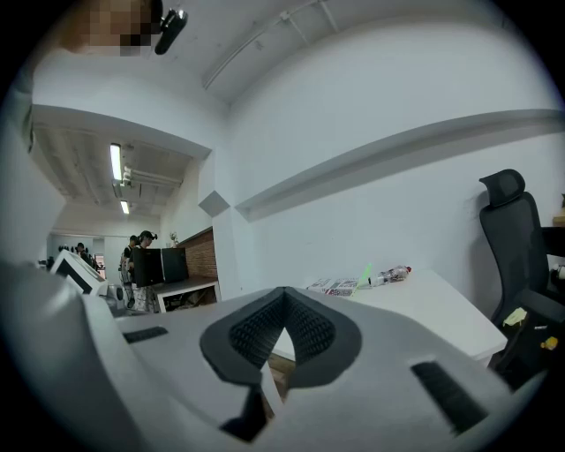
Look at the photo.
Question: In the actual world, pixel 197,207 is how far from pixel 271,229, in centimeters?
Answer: 156.0 cm

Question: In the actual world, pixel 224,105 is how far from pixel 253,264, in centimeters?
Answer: 225.8 cm

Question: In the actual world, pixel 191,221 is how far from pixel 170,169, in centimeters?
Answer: 192.9 cm

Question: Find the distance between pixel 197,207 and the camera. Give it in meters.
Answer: 1.948 m

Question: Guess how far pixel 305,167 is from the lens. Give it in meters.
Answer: 0.800 m

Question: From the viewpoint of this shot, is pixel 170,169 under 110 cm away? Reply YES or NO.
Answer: NO

